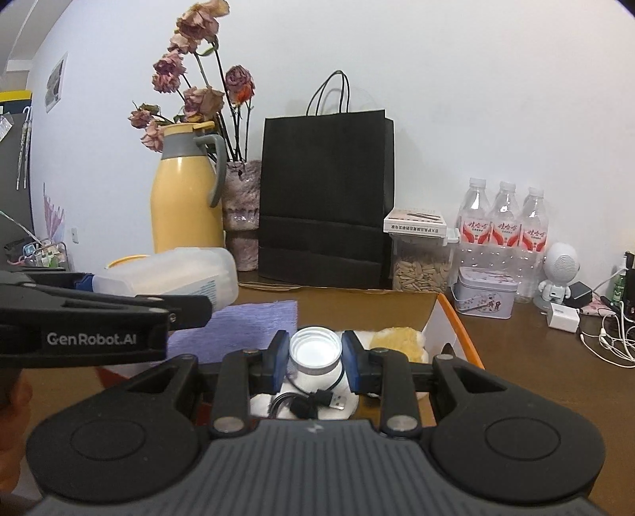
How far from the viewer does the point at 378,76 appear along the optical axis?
0.51 meters

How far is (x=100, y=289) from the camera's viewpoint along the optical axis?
0.456 ft

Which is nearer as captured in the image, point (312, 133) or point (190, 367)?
point (190, 367)

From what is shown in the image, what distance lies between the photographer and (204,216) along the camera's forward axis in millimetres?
482

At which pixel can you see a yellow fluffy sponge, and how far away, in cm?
[397, 339], 26.6 cm

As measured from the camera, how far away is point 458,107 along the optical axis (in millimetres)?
471

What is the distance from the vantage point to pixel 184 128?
0.44 metres

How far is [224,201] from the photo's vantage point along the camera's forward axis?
577 mm

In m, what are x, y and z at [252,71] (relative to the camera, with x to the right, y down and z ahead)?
(-0.159, -0.479, 0.607)

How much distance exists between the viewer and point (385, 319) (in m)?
0.37

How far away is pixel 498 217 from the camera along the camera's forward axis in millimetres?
470

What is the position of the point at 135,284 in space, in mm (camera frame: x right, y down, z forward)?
(-93, 10, 132)

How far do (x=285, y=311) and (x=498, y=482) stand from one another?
272mm

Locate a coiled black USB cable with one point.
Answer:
[314, 403]

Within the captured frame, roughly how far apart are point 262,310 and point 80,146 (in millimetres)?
1455

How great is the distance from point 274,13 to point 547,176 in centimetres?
73.2

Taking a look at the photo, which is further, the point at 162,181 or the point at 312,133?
the point at 312,133

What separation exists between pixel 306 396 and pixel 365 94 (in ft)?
1.85

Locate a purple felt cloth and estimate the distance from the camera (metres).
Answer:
(246, 330), 0.275 metres

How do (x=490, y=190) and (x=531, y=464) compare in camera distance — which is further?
(x=490, y=190)
